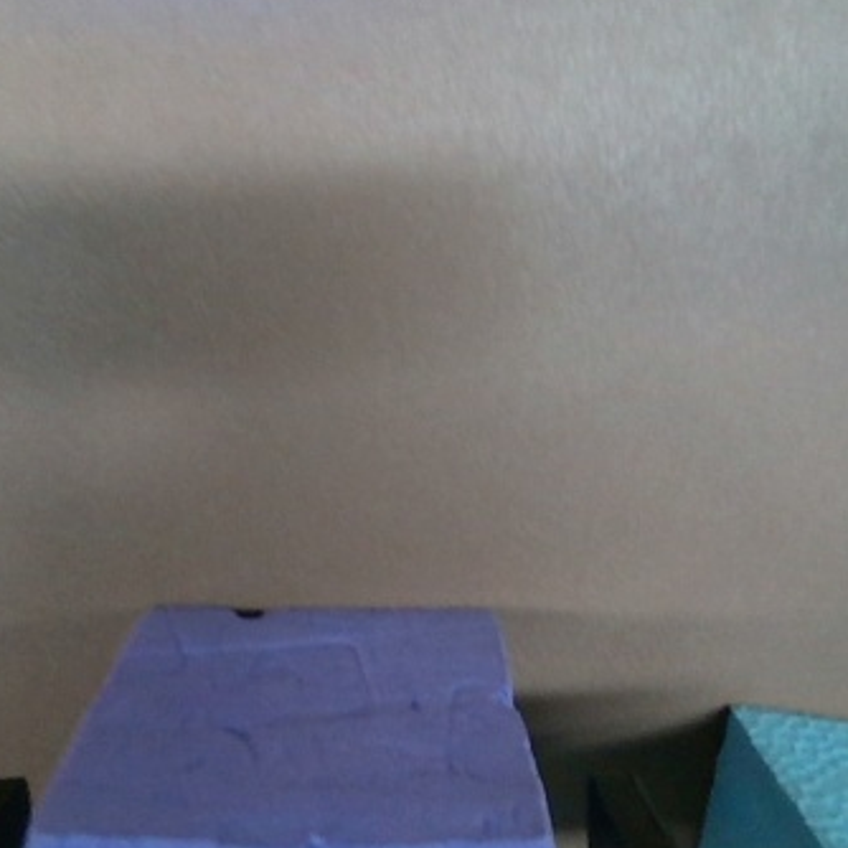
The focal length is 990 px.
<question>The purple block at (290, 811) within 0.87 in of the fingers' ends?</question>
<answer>no</answer>
